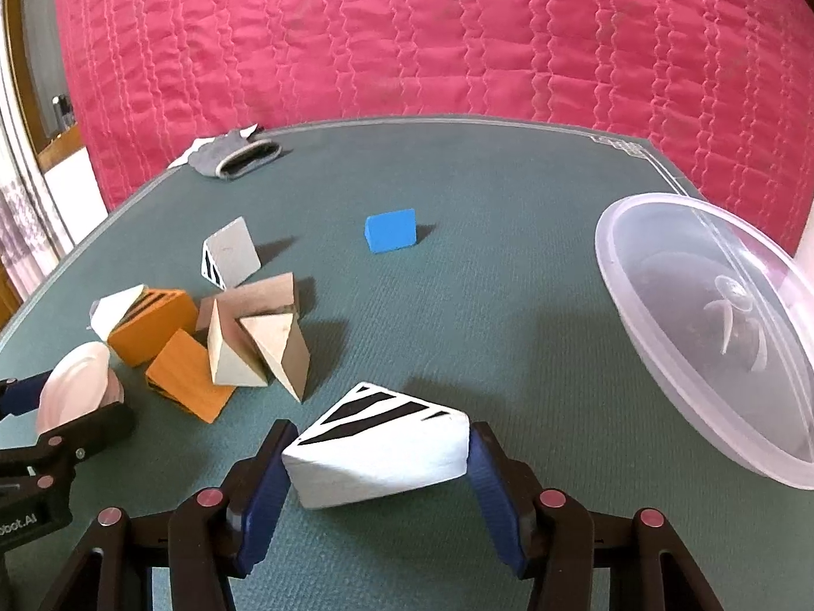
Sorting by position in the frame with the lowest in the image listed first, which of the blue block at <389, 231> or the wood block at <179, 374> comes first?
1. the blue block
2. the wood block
2.
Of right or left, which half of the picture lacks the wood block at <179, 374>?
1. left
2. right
2.
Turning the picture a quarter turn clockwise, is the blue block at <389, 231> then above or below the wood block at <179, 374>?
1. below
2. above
1.
